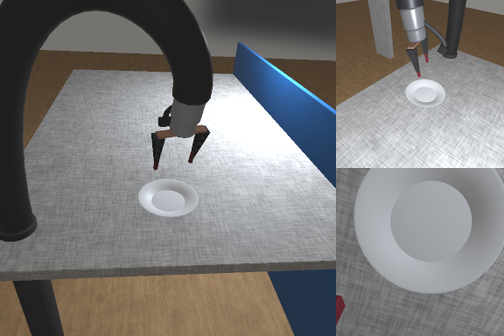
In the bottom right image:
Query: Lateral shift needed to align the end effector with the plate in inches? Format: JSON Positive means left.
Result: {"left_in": -0.2}
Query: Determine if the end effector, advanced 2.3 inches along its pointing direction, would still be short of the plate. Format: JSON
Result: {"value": true}
